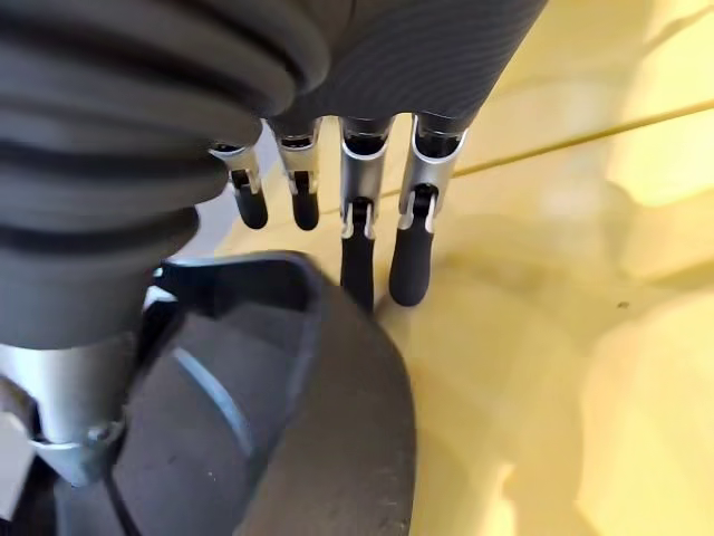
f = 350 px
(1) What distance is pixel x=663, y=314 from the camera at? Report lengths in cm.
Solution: 11.7 centimetres
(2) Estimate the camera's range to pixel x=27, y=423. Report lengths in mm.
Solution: 81 millimetres
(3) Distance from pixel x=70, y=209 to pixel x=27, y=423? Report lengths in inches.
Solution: 2.5 inches
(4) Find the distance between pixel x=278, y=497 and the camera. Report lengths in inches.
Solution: 3.1 inches
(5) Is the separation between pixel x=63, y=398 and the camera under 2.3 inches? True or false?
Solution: False
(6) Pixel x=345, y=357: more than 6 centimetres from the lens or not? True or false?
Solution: True
